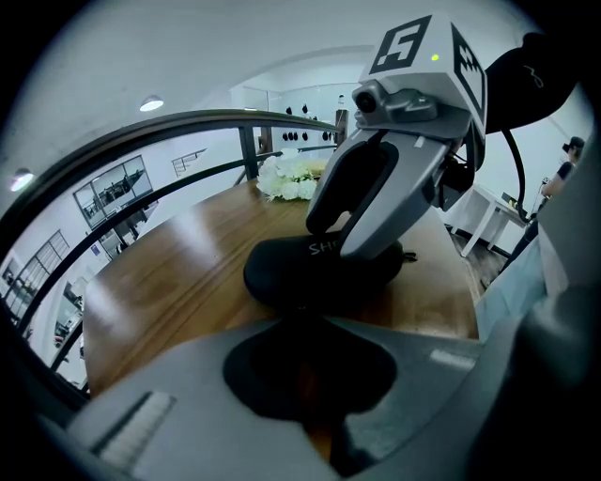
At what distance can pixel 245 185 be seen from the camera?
414 mm

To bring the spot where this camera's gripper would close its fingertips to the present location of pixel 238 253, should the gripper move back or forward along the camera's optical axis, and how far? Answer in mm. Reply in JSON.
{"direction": "forward", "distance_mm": 73}

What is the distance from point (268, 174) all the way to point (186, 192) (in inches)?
69.64

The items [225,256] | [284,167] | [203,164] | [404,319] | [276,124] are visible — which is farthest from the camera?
[203,164]

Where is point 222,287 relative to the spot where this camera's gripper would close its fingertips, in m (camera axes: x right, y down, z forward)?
(-0.096, -0.003, 0.030)

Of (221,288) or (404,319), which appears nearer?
(404,319)

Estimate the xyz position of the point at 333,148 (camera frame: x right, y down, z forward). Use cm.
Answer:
(36.5, -107.5, 144.1)

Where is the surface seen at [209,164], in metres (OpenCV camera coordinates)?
(-1.247, -1.048, 1.584)

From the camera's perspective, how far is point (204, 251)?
0.607ft

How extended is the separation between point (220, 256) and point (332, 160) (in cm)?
18.2

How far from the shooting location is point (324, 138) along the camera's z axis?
10.211 ft

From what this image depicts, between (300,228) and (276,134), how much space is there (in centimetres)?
451.2

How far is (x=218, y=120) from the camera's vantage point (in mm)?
371

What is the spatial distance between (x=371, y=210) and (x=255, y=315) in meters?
0.126

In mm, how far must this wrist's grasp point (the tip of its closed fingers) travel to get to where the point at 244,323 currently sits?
63

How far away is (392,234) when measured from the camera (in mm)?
73

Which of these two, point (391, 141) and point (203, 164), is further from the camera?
point (203, 164)

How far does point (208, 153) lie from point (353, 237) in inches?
89.70

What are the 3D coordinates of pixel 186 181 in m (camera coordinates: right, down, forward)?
(-0.410, -0.214, 0.398)

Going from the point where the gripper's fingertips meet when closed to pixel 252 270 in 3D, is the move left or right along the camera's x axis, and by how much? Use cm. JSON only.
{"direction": "left", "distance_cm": 5.0}

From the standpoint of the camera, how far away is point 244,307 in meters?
0.124

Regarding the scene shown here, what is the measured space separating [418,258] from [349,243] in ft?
0.527

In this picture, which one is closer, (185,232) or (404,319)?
(404,319)

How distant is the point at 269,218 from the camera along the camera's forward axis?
254 millimetres

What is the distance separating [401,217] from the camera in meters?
0.067

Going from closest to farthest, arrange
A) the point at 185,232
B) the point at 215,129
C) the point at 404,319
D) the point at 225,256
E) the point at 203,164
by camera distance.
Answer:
the point at 404,319
the point at 225,256
the point at 185,232
the point at 215,129
the point at 203,164

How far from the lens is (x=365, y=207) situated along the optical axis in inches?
3.07
